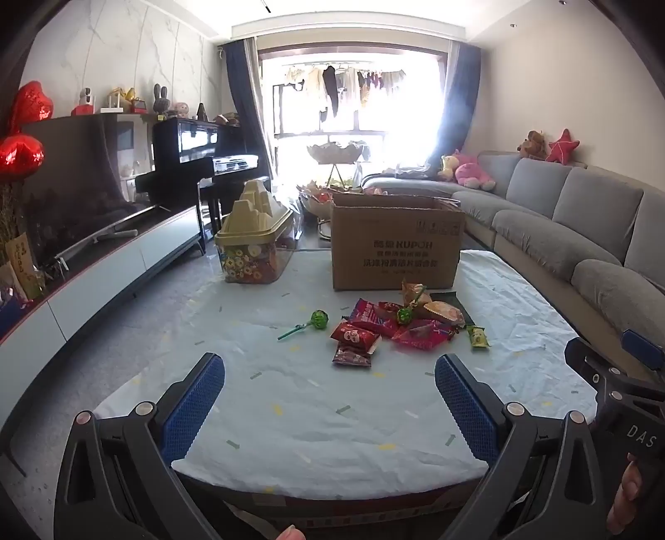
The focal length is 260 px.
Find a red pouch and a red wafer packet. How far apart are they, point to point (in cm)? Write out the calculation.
Red pouch: at (421, 334), depth ~ 30.6 cm
Red wafer packet: at (363, 340), depth ~ 30.1 cm
Difference in the image plane ~ 7.5 cm
Depth difference = 30.6 - 30.1 = 0.5 cm
Distance = sqrt(difference in the image plane**2 + depth difference**2) = sqrt(7.5**2 + 0.5**2) = 7.5 cm
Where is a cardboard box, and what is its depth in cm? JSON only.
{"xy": [386, 239], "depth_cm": 40.5}
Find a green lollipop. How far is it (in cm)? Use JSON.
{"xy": [319, 317], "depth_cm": 35.4}
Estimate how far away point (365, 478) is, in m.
0.169
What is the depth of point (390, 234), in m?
0.401
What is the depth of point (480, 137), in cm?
233.1
